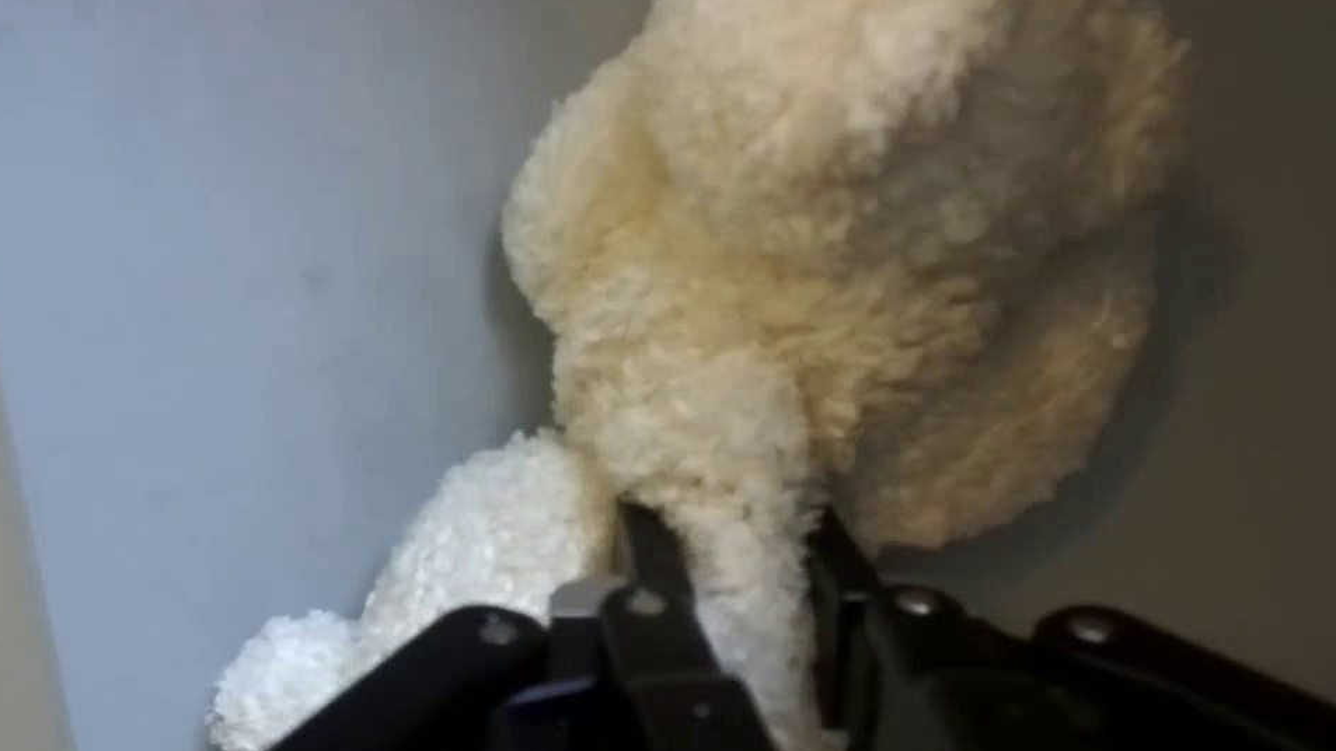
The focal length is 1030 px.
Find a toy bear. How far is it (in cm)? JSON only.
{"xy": [843, 251], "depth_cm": 14.5}
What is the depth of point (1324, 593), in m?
0.199
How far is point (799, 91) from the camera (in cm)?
13.6
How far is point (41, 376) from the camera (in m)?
0.203
